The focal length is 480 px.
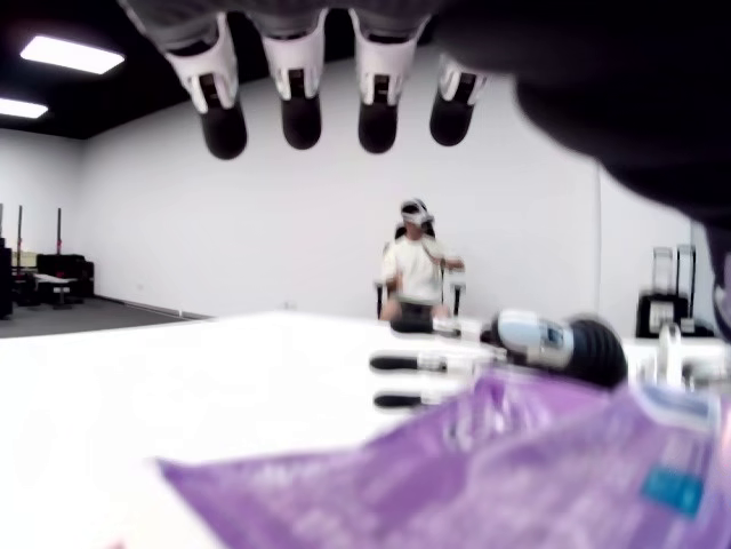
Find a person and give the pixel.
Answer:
(419, 269)

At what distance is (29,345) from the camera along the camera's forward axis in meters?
0.46
